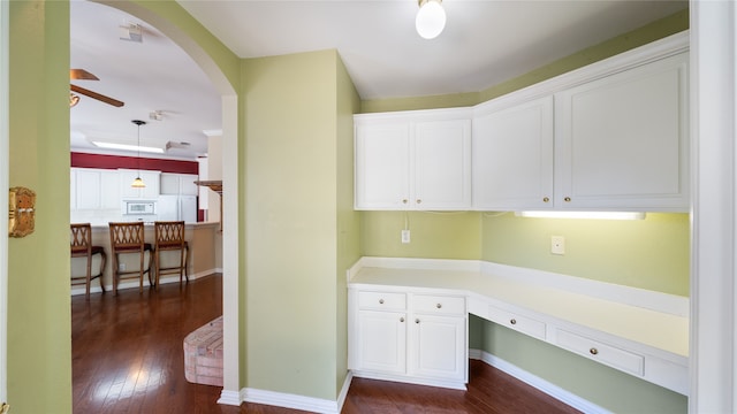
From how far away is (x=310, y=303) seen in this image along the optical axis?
1.89 m

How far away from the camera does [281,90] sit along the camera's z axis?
6.31 feet

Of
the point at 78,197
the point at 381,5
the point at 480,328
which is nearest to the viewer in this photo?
the point at 381,5

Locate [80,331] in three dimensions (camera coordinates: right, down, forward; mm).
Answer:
(-3007, 1302, 2910)

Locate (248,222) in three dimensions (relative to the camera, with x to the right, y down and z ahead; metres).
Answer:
(-0.85, 0.11, 1.98)

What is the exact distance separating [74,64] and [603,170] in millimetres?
4115

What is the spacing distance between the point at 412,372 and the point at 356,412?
47 cm

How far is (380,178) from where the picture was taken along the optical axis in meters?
2.30

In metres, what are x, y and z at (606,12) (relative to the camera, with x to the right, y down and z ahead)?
(1.31, -1.08, 1.54)

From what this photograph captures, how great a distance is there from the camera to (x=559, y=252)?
202cm

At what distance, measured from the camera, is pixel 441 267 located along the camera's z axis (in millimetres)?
2539

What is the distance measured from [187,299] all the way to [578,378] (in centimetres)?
444

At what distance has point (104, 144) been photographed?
555cm

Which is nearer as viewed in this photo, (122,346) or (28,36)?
(28,36)

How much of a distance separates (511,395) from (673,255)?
4.50ft

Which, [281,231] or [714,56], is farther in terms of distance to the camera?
[281,231]

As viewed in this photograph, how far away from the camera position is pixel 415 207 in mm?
2252

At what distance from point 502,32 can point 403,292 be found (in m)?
1.82

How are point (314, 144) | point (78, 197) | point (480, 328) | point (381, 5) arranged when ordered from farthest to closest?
point (78, 197)
point (480, 328)
point (314, 144)
point (381, 5)

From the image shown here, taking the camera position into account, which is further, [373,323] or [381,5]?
[373,323]

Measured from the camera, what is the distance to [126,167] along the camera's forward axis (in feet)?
21.1

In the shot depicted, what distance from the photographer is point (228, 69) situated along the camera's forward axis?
1854mm

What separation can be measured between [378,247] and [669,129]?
6.71 feet
